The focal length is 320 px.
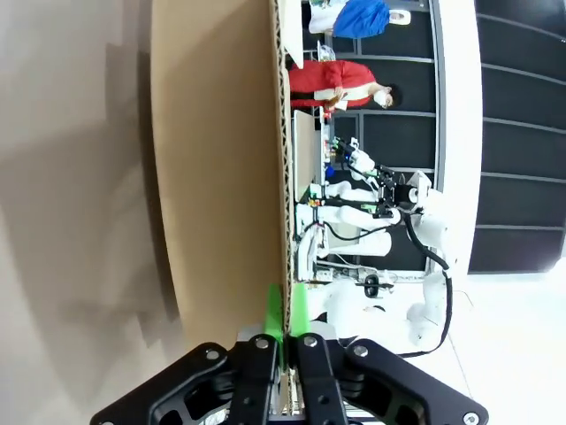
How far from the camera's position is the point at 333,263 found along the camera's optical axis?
5283 mm

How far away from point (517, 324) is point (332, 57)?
472.1 cm

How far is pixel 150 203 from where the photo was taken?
29.9 cm

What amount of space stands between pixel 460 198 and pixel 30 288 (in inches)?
205.39

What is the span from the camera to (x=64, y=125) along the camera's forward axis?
0.595 ft

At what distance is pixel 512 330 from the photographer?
3623mm

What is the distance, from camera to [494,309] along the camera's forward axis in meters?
4.14

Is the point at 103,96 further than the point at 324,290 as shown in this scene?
No

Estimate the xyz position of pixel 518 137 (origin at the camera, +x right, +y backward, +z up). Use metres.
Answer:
(3.768, -4.026, 1.268)

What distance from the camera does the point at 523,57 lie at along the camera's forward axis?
11.892ft

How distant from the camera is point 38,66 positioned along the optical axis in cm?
14.8

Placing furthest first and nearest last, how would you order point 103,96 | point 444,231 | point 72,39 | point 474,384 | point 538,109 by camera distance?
point 538,109
point 474,384
point 444,231
point 103,96
point 72,39

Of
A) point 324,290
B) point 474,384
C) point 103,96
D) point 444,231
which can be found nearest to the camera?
point 103,96

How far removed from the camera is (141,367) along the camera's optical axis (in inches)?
10.76

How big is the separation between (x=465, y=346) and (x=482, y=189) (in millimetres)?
2442

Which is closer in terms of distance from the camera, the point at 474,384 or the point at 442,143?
the point at 474,384

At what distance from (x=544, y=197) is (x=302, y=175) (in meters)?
4.79

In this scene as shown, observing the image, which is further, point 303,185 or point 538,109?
point 538,109

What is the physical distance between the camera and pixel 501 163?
4215 mm

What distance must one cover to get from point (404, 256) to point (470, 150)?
210.4cm

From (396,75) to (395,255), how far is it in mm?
2935

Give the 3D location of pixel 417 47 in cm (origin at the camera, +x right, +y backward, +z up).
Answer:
(201.4, -401.6, 252.5)

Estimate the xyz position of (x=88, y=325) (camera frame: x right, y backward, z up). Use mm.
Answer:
(-150, -208, -84)
